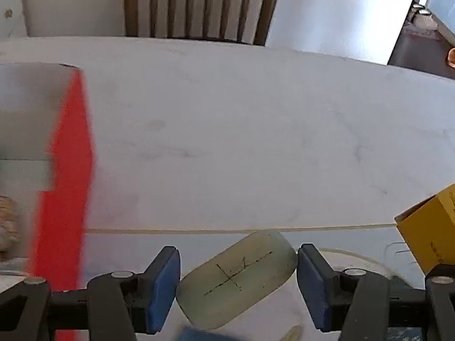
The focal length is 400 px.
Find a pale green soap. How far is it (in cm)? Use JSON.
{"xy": [217, 291], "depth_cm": 14.2}
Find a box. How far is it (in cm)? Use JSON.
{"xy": [448, 228], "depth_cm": 15.6}
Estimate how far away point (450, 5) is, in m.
2.503
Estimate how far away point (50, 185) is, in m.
0.225
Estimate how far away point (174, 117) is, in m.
0.429
